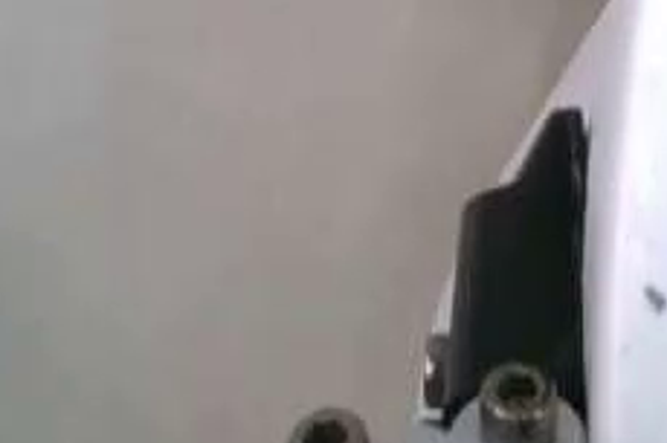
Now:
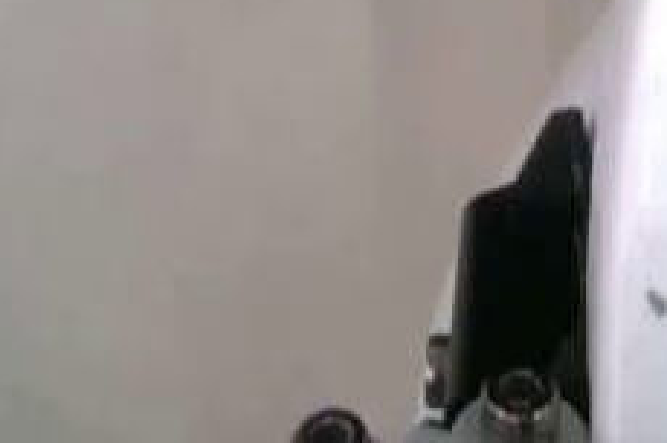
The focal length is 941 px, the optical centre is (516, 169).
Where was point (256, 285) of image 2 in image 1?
[362, 353]
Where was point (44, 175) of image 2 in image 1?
[197, 189]
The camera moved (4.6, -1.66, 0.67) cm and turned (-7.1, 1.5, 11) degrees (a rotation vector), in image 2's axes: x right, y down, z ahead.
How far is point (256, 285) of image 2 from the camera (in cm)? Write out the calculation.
In image 1: (362, 353)
Lens distortion: small, but non-square pixels can throw off triangulation
Estimated depth: about 43.8 cm
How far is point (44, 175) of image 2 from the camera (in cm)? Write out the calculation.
In image 1: (197, 189)
Lens distortion: small
Without the rotation = (197, 189) rotated by (7.1, -1.5, -11) degrees = (168, 136)
Shift in x = 168 - 44 = 124 px
Pixels from centre = 168 - 516 = -348 px
Depth = (focal length * move right - pixels from centre * move ahead) / shift = (941 * 4.6 - (-348) * 0.67) / 124 = (4328.6 - (-233.16)) / 124 = 4561.76 / 124 = 36.8 cm
